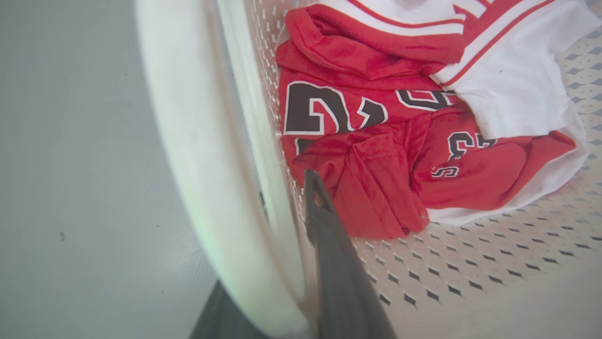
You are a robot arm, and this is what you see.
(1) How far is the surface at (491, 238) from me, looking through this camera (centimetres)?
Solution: 17.1 centimetres
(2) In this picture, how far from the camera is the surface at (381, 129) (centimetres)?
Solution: 19.6 centimetres
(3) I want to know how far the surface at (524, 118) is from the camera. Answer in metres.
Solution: 0.177 metres
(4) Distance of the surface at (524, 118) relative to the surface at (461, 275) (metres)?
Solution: 0.134 metres
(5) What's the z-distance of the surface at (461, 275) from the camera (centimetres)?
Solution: 14.8 centimetres
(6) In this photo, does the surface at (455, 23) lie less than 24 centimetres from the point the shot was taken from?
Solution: yes
